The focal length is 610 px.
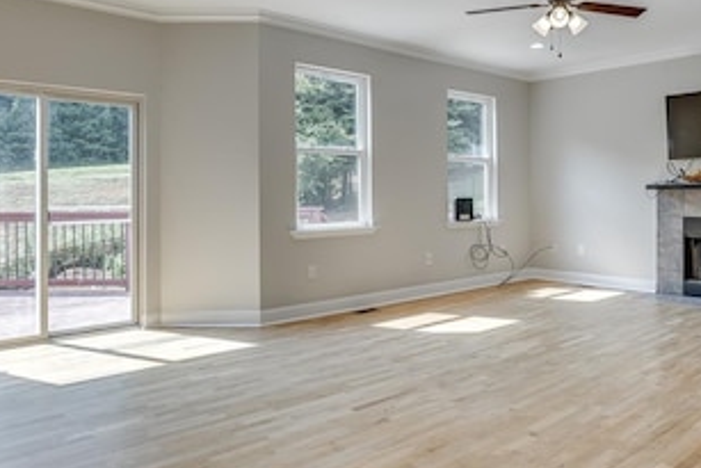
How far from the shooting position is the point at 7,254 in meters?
5.07

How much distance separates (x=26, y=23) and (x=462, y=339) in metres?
4.16

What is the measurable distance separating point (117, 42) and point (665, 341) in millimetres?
5071

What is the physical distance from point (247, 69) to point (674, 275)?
4.90 m

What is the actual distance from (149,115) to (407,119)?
2.59 metres

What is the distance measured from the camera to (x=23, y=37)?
4.88 meters

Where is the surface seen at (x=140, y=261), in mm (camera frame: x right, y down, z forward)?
(-1755, 205, 5502)

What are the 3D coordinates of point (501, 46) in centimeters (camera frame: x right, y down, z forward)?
(164, -202, 626)

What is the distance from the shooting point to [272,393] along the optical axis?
371 centimetres

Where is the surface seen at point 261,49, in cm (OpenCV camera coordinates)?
(-75, -164, 537)

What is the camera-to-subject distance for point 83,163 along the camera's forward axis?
5284 mm

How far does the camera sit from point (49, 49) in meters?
4.99

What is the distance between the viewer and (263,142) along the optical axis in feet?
17.9

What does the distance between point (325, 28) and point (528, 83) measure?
132 inches

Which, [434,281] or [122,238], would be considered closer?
[122,238]

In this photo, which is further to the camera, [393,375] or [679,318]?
[679,318]

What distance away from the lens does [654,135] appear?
21.3 feet

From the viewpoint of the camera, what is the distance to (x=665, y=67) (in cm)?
635

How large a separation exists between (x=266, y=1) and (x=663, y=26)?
11.9 feet

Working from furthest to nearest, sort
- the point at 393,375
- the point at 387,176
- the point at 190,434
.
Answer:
the point at 387,176
the point at 393,375
the point at 190,434

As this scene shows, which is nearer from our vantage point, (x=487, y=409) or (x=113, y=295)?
(x=487, y=409)

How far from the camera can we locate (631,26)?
531cm

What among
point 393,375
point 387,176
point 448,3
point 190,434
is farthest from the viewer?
point 387,176
